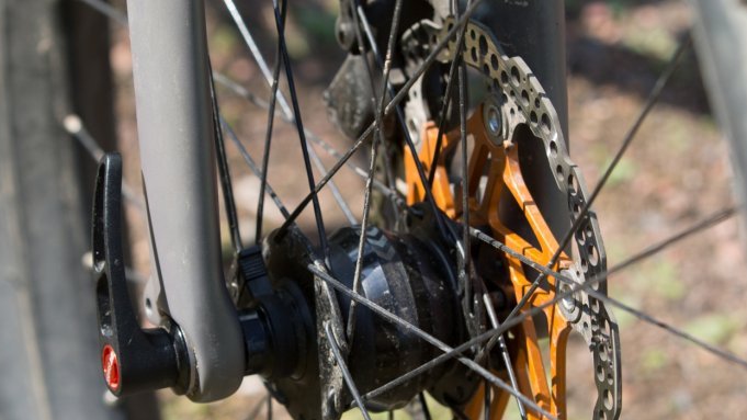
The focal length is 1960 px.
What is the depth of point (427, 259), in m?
0.656
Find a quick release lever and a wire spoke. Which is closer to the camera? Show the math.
Quick release lever: at (116, 308), depth: about 64.6 cm
Wire spoke: at (512, 322), depth: about 57.4 cm
Compare the depths: 57.4 < 64.6
Answer: wire spoke
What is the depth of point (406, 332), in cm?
64.7
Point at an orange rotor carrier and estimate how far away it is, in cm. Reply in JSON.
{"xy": [535, 247], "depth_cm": 65.4}
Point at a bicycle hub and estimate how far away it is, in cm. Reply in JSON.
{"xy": [304, 315], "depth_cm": 65.8}
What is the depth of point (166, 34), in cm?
62.3
